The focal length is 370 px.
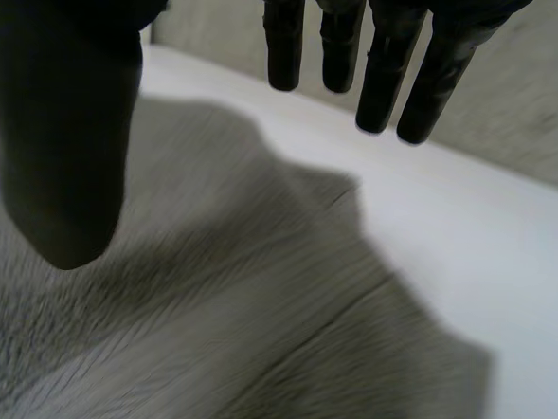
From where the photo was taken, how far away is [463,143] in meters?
0.54

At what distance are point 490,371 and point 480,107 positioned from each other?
1.299 ft

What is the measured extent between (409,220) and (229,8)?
57.6cm

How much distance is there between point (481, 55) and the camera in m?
0.50

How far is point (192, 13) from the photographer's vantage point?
0.77 metres

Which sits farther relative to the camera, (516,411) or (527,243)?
(527,243)

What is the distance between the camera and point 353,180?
404mm

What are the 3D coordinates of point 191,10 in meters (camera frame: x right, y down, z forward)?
(-0.180, -0.410, 0.764)

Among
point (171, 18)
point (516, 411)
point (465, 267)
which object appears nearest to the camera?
point (516, 411)

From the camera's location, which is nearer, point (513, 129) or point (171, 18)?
point (513, 129)

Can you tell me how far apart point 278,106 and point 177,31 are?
1.257 ft

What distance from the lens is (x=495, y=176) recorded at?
19.50 inches

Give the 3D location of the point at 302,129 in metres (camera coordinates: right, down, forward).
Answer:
(0.032, -0.109, 0.512)

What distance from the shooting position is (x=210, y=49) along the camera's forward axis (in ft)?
2.52

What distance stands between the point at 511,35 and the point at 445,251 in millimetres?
334

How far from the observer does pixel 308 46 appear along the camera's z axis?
639 millimetres

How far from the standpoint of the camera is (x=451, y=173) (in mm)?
475

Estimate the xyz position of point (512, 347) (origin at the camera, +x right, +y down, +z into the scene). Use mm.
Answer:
(156, 92, 251)

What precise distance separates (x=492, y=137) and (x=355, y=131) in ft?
0.61

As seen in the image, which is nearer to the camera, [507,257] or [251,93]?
[507,257]

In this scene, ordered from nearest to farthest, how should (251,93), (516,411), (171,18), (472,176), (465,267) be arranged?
(516,411) → (465,267) → (472,176) → (251,93) → (171,18)

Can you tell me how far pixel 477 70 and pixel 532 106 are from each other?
0.08 meters

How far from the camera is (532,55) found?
0.47 meters
